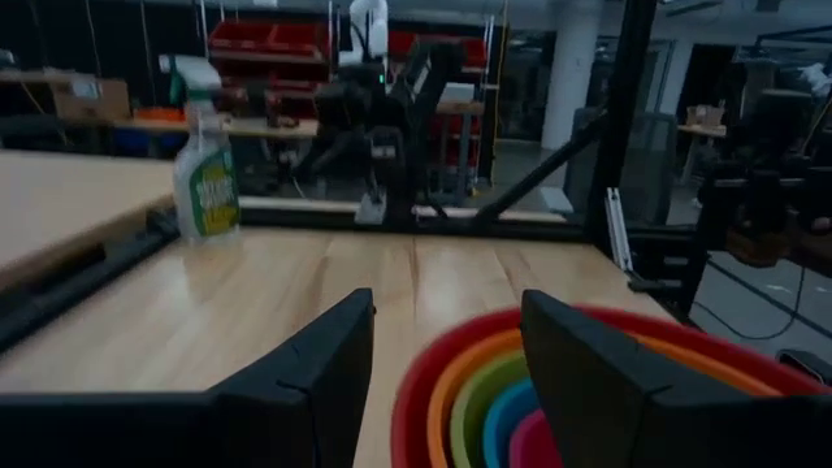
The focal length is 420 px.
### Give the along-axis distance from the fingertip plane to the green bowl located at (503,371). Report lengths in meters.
About 0.143 m

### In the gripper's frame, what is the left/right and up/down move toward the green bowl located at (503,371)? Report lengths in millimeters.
Right 47 mm and down 128 mm

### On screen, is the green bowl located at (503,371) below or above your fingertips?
Below

